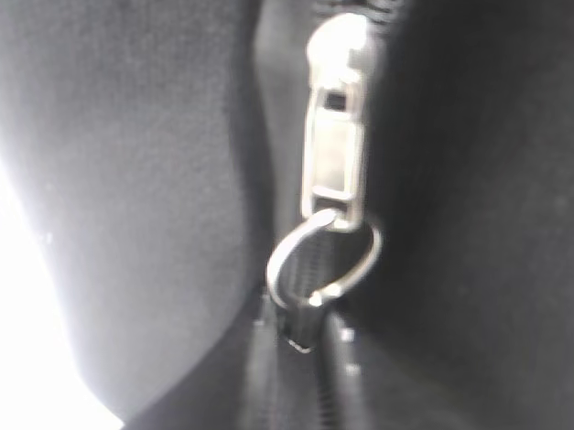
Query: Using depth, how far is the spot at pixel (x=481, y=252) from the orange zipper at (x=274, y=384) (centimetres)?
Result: no orange zipper visible
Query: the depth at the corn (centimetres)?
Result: not visible
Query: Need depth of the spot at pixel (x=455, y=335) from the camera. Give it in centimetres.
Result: around 11.3 cm
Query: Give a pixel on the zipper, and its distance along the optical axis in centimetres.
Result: (x=335, y=152), 10.0 cm
